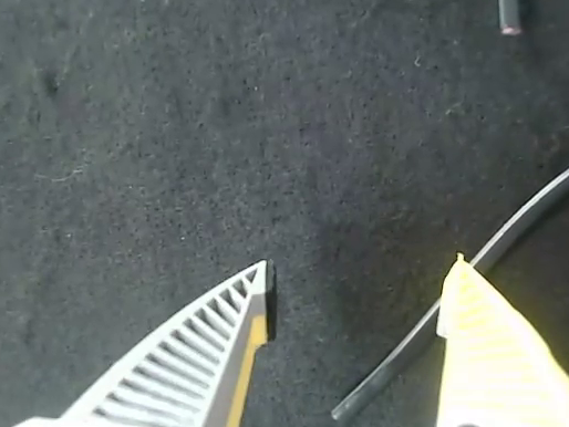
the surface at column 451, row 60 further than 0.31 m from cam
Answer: no
